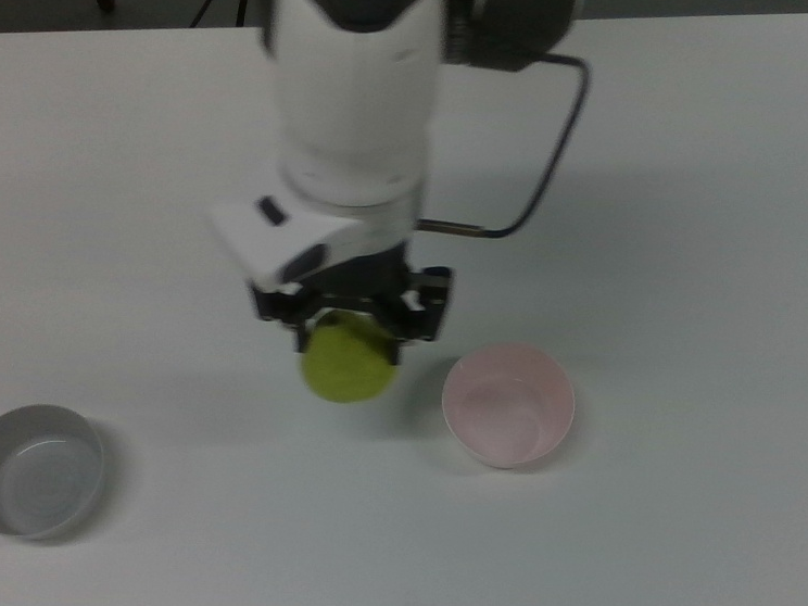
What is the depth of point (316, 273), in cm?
61.5
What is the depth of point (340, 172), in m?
0.520
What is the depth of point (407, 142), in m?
0.513
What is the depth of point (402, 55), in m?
0.459
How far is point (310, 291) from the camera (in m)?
0.674
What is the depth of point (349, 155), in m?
0.505
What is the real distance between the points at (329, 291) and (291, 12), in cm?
21.2
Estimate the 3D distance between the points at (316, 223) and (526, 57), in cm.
15.7
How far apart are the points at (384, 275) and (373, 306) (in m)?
0.050
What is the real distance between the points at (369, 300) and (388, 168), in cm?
15.0
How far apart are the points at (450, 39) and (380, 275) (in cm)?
15.2
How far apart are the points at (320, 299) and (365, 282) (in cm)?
5.9
